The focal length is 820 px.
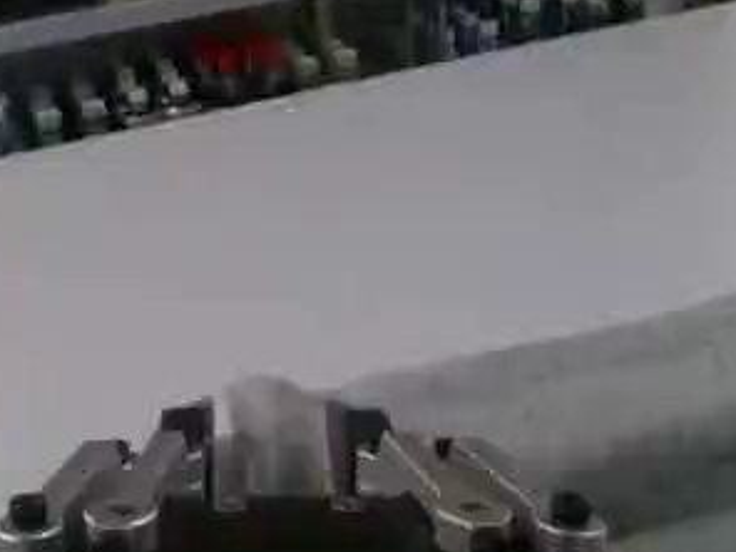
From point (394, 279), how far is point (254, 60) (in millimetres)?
1050

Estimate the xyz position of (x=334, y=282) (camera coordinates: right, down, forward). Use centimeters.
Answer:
(-1.6, 0.2, 35.6)

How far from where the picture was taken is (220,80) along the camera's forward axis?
129.7 cm

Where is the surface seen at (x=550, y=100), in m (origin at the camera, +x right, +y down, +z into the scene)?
(0.109, -0.108, 0.524)

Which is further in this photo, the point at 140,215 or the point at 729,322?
the point at 140,215

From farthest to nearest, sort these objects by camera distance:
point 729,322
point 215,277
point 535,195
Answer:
1. point 535,195
2. point 215,277
3. point 729,322

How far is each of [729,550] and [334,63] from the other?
48.25 inches

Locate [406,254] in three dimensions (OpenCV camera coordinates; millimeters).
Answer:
(16, -10, 373)

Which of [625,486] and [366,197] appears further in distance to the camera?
[366,197]

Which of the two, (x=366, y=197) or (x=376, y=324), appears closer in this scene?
(x=376, y=324)

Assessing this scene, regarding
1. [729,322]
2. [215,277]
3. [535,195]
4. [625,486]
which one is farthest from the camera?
[535,195]

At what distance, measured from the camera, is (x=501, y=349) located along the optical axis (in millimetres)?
309

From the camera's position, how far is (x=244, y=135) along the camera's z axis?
0.505 meters

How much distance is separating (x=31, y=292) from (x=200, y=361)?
0.338ft

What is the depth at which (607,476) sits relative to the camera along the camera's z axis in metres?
0.258

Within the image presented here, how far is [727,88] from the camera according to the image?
1.725 feet

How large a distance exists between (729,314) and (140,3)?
105.5cm

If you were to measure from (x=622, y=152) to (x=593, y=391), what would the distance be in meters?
0.206

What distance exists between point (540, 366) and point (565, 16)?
132.2 cm

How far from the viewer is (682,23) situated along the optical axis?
64.1 centimetres

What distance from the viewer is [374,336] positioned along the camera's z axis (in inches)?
12.62

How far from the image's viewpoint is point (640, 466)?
0.261 metres

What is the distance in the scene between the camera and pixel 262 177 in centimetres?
45.0
